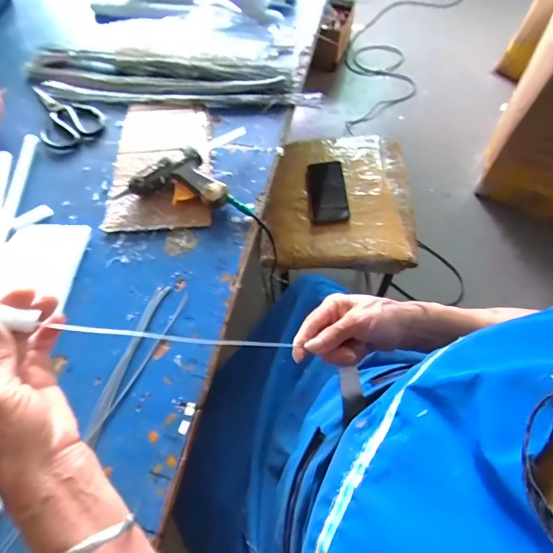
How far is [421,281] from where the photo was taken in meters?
1.154

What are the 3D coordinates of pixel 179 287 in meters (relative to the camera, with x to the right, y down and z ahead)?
(-0.123, 0.014, 0.461)

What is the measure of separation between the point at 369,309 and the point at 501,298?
1.000 meters

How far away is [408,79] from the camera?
1.510m

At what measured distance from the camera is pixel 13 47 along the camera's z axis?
70.7cm

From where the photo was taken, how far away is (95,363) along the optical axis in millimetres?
419

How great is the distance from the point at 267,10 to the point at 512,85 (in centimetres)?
107.6

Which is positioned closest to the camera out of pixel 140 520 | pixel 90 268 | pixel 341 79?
pixel 140 520

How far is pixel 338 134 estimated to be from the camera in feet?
5.261

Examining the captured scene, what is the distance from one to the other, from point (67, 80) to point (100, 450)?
24.81 inches

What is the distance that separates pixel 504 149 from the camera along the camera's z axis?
1.116 m

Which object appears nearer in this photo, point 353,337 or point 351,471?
point 351,471

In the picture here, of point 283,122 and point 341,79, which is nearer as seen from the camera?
point 283,122

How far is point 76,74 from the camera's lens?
25.98 inches

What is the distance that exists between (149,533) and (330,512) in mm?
202

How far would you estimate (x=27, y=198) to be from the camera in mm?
520

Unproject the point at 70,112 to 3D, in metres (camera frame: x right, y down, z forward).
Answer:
(-0.350, -0.277, 0.616)

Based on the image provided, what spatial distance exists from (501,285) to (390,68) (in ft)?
3.362

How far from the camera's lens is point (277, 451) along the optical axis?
466mm

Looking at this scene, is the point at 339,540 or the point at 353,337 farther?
the point at 353,337

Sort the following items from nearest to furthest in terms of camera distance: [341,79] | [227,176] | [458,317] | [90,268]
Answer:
1. [458,317]
2. [90,268]
3. [227,176]
4. [341,79]

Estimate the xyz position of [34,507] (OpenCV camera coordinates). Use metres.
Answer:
(-0.147, 0.140, 0.221)

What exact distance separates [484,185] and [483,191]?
25mm
